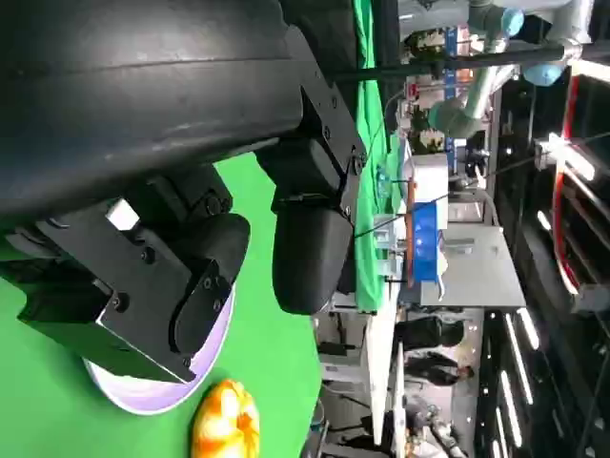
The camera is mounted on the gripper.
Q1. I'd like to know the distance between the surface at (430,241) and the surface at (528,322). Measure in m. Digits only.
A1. 4.827

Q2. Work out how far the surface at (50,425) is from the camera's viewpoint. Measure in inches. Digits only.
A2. 9.6

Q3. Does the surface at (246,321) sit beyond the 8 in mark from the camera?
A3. yes

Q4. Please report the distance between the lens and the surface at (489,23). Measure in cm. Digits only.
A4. 142.4

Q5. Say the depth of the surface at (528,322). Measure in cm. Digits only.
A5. 505.2

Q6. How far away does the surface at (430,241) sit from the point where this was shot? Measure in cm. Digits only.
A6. 116.7

